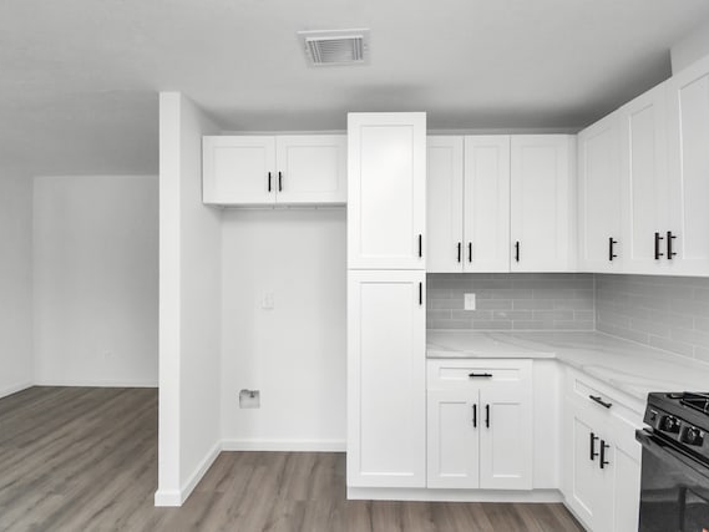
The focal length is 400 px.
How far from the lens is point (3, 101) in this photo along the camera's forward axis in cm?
276

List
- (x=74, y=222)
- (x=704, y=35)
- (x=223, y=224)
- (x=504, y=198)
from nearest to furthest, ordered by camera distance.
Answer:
(x=704, y=35)
(x=504, y=198)
(x=223, y=224)
(x=74, y=222)

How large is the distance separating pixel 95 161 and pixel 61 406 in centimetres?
262

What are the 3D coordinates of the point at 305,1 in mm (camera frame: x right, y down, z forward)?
(-205, -1113, 1691)

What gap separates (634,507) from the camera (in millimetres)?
1794

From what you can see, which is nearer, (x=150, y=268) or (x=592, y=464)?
(x=592, y=464)

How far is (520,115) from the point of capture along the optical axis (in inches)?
118

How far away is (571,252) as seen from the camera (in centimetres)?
279

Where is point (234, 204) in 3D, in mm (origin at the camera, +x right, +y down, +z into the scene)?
(-894, -456, 2999)

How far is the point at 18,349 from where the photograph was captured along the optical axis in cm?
471

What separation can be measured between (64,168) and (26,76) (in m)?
2.62

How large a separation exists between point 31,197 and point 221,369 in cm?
365

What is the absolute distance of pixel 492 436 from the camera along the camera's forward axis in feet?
8.26

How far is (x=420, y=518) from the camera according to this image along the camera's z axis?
2.41 metres

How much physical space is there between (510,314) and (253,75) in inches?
98.8

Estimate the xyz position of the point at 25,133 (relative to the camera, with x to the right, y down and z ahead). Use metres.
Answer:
(-2.84, -1.14, 3.46)

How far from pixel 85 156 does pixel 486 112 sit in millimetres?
3889

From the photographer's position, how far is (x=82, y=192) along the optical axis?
16.0ft

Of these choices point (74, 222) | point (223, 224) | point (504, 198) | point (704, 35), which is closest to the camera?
point (704, 35)

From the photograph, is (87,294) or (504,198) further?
(87,294)

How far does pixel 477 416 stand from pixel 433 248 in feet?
3.71

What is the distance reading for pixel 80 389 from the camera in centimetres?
480

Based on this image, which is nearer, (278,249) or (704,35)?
(704,35)
